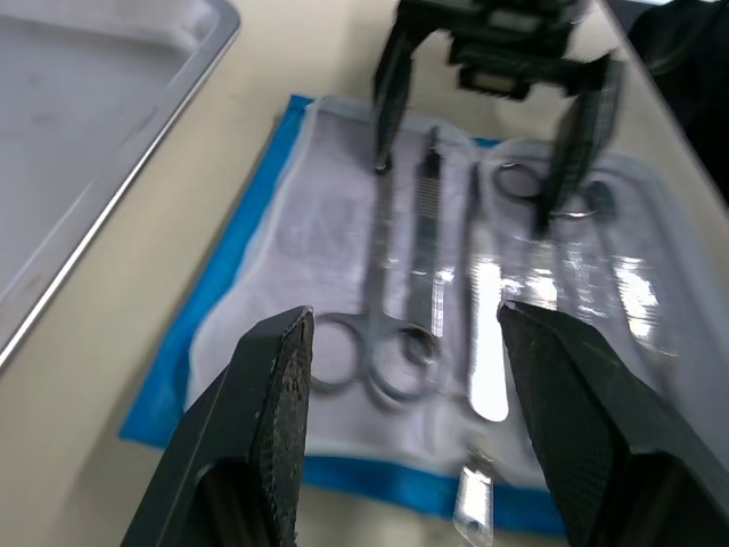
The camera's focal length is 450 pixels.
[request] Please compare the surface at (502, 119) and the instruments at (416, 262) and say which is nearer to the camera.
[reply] The instruments at (416, 262).
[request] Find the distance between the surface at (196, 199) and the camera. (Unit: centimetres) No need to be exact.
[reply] 17 centimetres.
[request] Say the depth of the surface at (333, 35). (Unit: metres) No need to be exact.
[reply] 0.27 metres.
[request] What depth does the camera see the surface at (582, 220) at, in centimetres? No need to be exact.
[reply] 18 centimetres.
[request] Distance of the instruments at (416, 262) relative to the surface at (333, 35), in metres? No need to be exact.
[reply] 0.18 metres.
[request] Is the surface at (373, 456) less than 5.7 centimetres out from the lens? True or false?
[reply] False.
